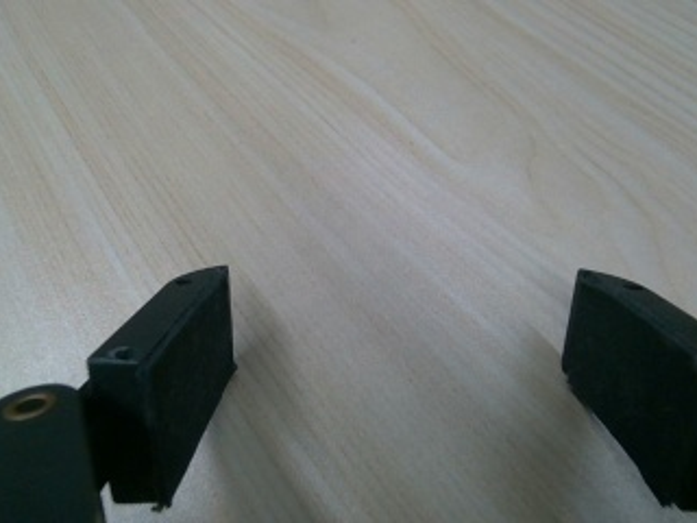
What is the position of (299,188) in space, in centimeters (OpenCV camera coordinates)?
(-1.3, -2.0, 12.8)

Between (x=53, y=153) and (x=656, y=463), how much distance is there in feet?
0.513

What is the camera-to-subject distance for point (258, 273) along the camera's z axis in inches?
4.52

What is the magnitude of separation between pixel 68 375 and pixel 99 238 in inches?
1.39

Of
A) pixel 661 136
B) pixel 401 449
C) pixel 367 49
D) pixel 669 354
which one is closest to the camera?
pixel 669 354

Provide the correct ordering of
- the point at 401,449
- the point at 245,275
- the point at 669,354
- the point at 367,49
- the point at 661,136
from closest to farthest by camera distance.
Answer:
the point at 669,354, the point at 401,449, the point at 245,275, the point at 661,136, the point at 367,49

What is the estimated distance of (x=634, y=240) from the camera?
11.8cm

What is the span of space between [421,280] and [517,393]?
3.3 centimetres

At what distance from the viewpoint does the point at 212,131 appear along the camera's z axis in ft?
0.454

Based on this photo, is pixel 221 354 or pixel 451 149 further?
pixel 451 149

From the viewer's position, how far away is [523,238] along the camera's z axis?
0.390 feet

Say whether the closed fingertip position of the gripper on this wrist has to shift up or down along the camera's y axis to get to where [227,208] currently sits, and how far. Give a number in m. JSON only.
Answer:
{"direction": "up", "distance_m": 0.021}

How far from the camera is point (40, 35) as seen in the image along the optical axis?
0.161m

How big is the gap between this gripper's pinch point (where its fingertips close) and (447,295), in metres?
0.014

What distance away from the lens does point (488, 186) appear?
12.8cm

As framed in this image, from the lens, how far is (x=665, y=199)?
0.125 meters

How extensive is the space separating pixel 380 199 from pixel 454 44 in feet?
0.230

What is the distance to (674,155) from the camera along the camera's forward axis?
0.133 metres

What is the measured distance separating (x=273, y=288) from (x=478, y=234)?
53 millimetres

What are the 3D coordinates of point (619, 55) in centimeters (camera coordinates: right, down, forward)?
(9.0, -6.8, 15.4)

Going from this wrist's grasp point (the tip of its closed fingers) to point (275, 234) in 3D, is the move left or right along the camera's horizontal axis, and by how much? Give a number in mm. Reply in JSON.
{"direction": "left", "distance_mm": 28}

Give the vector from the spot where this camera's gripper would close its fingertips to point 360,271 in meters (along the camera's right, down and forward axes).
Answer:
(-0.007, -0.004, 0.002)

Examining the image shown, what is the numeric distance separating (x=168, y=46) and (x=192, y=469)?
0.134 m

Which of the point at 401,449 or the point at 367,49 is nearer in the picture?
the point at 401,449

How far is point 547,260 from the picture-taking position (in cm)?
11.6

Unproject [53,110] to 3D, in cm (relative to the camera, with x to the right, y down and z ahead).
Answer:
(-8.9, -4.6, 14.3)

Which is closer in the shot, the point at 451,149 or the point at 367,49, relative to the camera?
the point at 451,149
